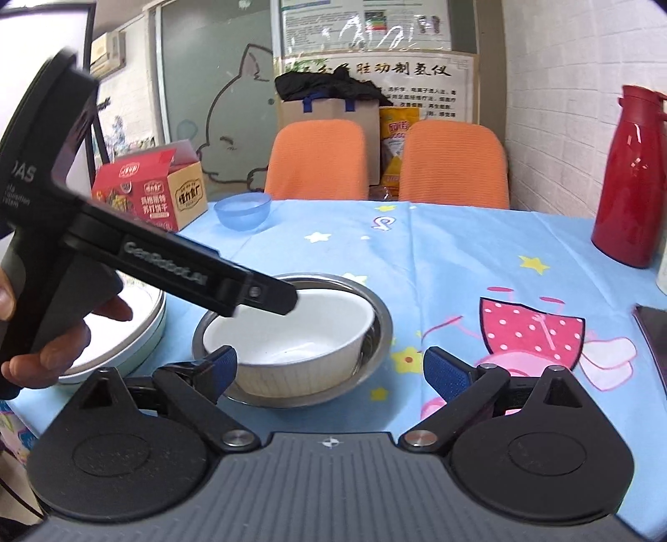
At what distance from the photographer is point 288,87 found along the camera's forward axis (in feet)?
3.754

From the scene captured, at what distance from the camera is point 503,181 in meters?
0.872

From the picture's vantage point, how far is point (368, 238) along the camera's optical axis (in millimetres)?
437

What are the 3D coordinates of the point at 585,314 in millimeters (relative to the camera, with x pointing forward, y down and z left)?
(253, 45, -272)

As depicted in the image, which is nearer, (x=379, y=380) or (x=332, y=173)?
(x=379, y=380)

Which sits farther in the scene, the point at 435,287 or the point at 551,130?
the point at 551,130

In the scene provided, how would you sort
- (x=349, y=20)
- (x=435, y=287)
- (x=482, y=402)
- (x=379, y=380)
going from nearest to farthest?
(x=482, y=402), (x=379, y=380), (x=435, y=287), (x=349, y=20)

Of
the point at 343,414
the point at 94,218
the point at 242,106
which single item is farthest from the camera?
the point at 242,106

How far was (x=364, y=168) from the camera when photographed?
3.068 ft

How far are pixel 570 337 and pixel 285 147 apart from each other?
98.5 centimetres

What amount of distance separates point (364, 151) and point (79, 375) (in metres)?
0.929

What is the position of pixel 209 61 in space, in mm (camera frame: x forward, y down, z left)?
(1301, -1150, 673)

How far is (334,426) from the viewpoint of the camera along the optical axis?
0.618 feet

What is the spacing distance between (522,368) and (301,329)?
0.187 metres

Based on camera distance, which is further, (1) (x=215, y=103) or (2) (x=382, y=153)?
(1) (x=215, y=103)

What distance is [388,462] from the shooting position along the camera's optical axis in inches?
1.94

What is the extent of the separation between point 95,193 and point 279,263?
46.5 centimetres

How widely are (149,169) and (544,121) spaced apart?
111.5 cm

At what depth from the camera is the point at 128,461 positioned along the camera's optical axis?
41 mm

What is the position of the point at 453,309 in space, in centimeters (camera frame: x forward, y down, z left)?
(28.6, 3.6, -11.7)

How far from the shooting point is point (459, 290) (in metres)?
0.315

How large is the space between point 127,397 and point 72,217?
7.3 centimetres

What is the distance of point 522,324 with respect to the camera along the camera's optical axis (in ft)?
0.839
